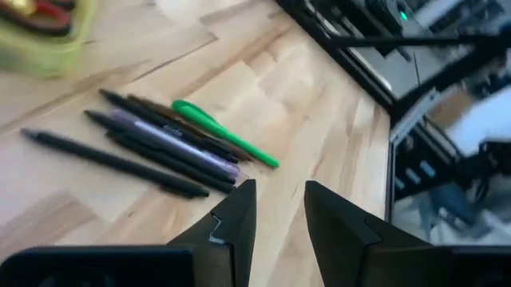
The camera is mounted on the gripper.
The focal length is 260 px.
1. A graduated filter darkens the photo progressively toward its bottom edge. Which of the purple pen at 120,115 or the dark pen at 176,186 gets darkened more?
The dark pen.
2. Turning the photo 90 degrees so its right edge becomes the bottom, would the purple pen at 120,115 be below or above the gripper?
Above.
3. To get the dark pen at 176,186 out of the picture by the shortest sideways route, do I slide it left or right?
Left.
4. Using column numbers that increase to the right, is the column of the dark pen at 176,186 the bigger number compared with the red-handled scissors at 46,21?
Yes.
5. If air were blown at the red-handled scissors at 46,21 from the photo's middle outward, which way would the red-handled scissors at 46,21 be pushed, right or left?
Left.
